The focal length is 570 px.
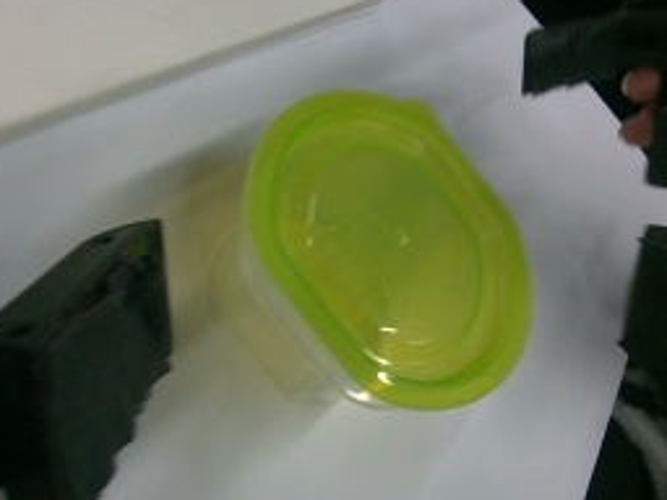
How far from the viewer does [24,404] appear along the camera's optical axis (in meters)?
0.071

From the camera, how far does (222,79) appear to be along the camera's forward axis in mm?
242

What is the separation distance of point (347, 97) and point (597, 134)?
0.324 metres

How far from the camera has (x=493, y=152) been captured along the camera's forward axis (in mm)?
336

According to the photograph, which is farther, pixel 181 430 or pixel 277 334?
pixel 277 334

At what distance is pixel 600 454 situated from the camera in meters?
0.298

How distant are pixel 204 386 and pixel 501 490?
0.427 feet

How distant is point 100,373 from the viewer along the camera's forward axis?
0.083 m

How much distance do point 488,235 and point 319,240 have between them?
7.1 centimetres

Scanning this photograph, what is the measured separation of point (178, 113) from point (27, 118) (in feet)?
0.197

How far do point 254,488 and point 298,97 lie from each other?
16.9 cm

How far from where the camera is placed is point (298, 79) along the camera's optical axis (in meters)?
0.269

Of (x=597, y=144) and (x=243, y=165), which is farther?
(x=597, y=144)

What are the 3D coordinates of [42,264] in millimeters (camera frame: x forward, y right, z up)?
(170, -87, -4)

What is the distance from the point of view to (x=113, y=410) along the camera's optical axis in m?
0.087

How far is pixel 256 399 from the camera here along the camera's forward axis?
0.621 ft

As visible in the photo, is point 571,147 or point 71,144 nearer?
point 71,144

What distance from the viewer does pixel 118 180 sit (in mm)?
195

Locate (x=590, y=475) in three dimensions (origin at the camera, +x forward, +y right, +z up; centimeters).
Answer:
(26.0, 11.9, -10.4)

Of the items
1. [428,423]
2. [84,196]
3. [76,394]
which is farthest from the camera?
[428,423]

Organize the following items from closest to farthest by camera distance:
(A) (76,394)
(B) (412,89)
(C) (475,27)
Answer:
(A) (76,394)
(B) (412,89)
(C) (475,27)

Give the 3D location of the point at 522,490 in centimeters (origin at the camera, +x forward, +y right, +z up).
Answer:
(23.4, 7.8, -10.0)
